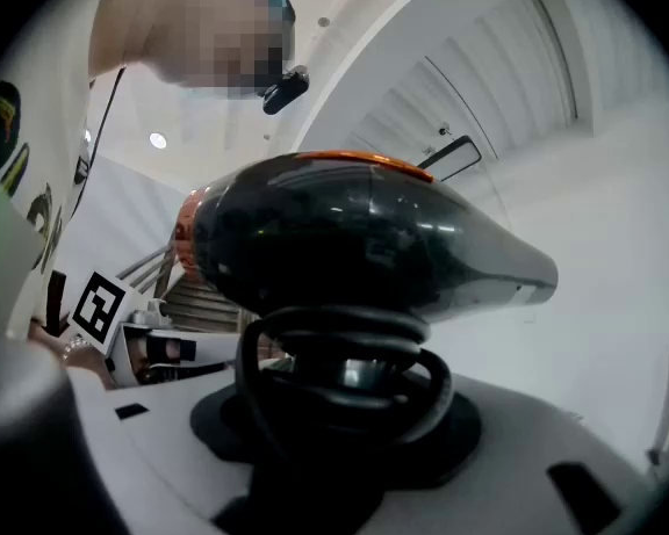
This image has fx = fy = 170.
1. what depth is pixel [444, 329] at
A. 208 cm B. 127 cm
B. 127 cm
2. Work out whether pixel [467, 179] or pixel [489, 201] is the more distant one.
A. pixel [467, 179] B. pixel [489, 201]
A. pixel [467, 179]
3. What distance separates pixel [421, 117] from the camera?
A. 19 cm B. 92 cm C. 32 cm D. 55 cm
B. 92 cm
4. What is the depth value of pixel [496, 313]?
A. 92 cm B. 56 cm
A. 92 cm
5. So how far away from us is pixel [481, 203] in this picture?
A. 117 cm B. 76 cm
A. 117 cm
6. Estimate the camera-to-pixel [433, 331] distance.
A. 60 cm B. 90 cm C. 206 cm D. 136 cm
D. 136 cm
